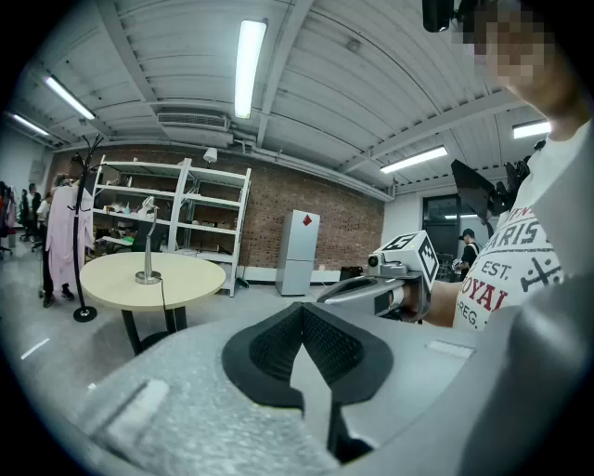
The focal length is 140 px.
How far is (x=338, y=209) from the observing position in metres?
3.166

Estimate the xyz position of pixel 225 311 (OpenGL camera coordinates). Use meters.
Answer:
(-0.919, -0.967, -1.518)

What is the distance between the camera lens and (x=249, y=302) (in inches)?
73.36

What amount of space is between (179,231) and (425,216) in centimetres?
529.8

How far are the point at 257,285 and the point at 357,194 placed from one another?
3149 millimetres

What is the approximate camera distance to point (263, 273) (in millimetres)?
2660

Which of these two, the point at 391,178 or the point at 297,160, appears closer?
the point at 297,160

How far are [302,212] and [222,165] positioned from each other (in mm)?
1769

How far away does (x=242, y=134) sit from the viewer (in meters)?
1.978

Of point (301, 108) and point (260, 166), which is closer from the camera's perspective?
point (301, 108)

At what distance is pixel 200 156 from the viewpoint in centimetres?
214.2

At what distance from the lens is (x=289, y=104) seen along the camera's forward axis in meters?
1.483

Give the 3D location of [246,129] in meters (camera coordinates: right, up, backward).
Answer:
(-0.916, 1.869, -2.058)

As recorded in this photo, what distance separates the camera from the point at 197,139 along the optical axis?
1.875m

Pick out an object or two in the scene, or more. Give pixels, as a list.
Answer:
- lamp (146, 244)

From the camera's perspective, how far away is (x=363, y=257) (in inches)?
138.59

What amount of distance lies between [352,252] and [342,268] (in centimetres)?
49.3
